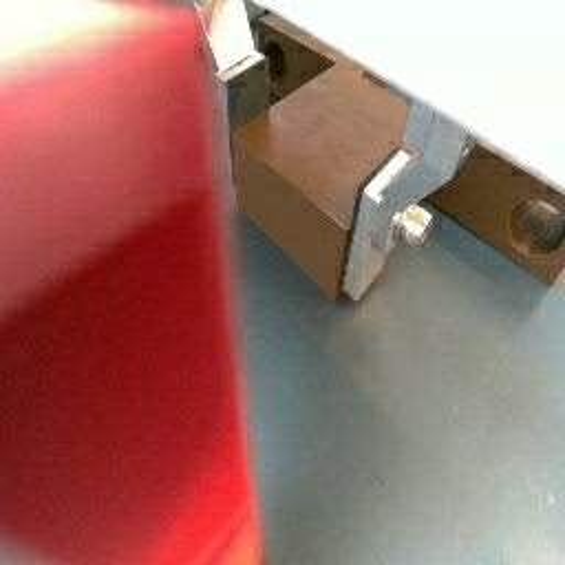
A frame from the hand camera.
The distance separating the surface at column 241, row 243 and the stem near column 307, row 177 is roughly 3.8cm.
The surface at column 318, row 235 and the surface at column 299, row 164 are 2.6cm apart.
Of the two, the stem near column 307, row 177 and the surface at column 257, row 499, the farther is the stem near column 307, row 177.
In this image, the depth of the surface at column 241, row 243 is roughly 15.3cm.
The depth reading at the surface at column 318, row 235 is 12.8cm.
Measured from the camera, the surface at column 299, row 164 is 14.0cm away.
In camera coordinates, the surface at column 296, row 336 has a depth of 12.9cm.
